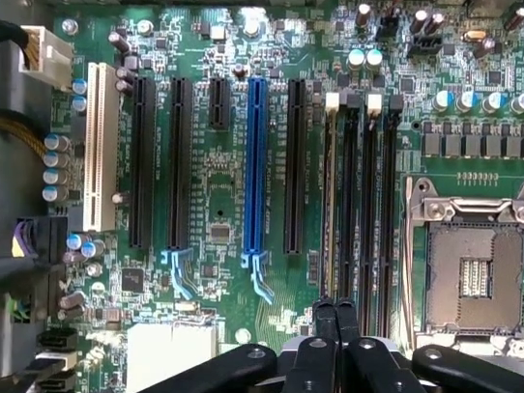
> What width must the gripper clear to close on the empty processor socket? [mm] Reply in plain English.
48 millimetres, roughly.
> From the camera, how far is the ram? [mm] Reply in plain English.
It's 199 millimetres away.
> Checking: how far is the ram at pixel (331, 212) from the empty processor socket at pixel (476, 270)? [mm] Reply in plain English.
Looks like 82 millimetres.
